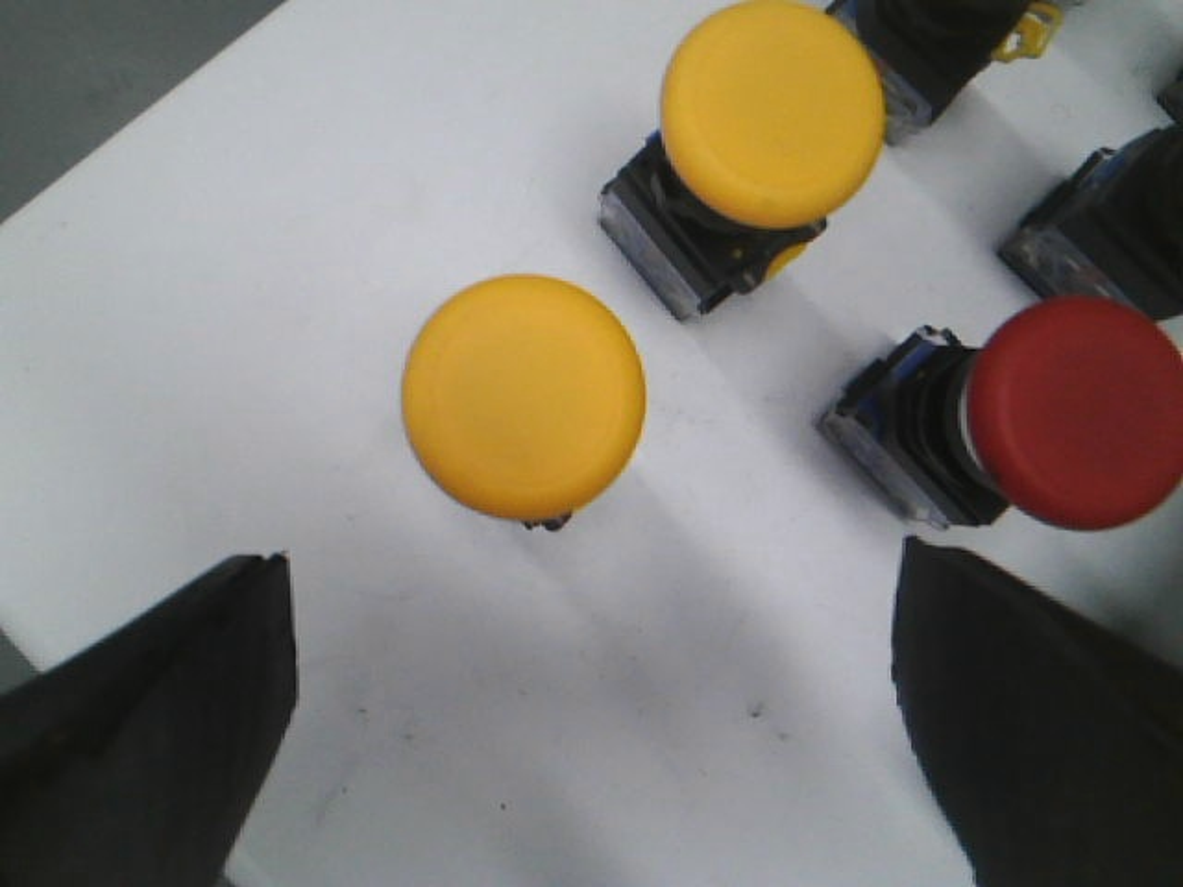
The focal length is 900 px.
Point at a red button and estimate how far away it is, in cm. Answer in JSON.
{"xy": [1078, 379], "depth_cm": 14.9}
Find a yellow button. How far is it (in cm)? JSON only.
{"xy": [524, 377], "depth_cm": 14.0}
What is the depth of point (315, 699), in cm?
20.1
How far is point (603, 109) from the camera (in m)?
0.226
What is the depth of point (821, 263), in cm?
22.8
